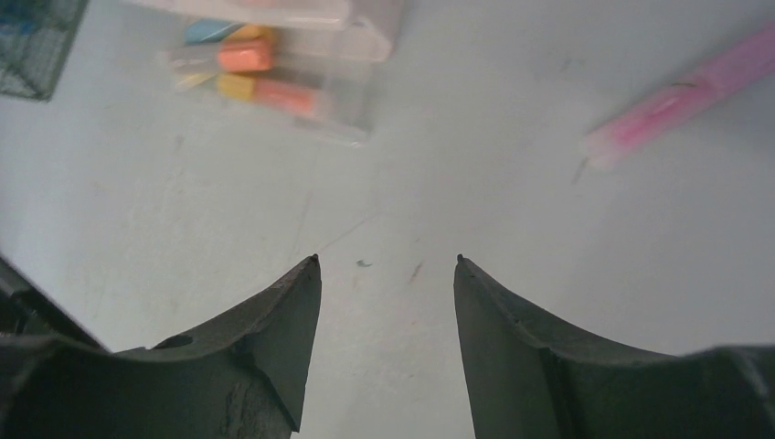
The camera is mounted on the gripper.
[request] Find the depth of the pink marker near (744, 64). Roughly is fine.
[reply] 22 centimetres
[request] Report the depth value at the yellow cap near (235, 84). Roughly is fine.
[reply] 34 centimetres
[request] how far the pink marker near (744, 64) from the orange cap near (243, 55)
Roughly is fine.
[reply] 34 centimetres
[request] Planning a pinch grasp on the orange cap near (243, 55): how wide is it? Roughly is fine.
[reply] 2 centimetres
